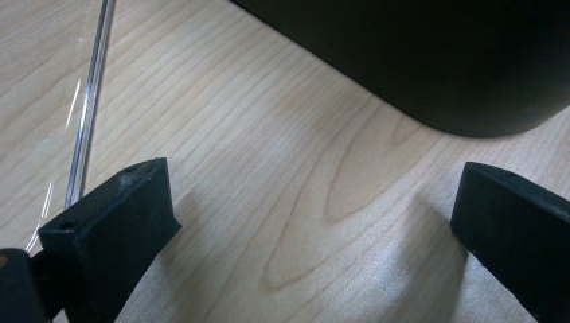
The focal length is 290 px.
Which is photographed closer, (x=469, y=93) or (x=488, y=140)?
(x=469, y=93)

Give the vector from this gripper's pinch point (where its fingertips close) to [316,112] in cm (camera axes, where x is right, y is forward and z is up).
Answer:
(0.3, 0.0, 2.7)

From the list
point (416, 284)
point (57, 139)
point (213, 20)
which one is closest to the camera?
point (416, 284)

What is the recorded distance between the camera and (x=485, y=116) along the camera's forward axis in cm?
9.5

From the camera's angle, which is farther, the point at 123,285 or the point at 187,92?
the point at 187,92

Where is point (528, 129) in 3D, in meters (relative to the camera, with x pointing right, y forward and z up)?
(0.089, 0.105, 0.012)

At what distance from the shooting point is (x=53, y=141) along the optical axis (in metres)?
0.11

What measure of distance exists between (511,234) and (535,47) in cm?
4.5

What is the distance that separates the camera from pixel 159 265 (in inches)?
3.53

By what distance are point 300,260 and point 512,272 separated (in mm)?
54

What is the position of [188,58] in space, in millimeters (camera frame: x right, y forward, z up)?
(-42, 125, 45)

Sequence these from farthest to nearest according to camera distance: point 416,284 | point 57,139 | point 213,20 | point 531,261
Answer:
point 213,20, point 57,139, point 416,284, point 531,261

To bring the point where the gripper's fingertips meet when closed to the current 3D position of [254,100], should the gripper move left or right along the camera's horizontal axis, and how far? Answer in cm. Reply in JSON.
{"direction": "left", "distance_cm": 2.2}

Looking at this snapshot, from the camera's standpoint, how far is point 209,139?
109 mm

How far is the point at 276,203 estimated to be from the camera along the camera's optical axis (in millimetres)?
98

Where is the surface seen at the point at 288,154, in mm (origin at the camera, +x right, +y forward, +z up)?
(1, 106, 3)

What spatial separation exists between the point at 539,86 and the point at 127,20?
16.1 cm

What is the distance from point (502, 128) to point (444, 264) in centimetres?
5.1

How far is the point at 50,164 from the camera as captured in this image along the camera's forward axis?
104 millimetres

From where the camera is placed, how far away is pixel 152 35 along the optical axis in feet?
0.43

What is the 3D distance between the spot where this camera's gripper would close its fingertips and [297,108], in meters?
0.03

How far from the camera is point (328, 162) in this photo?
10.5 cm

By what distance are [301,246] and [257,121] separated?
49 millimetres

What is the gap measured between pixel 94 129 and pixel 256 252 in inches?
3.05

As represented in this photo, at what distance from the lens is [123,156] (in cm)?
10.6

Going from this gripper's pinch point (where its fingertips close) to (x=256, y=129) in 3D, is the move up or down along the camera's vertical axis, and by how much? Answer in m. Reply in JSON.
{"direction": "up", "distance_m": 0.020}
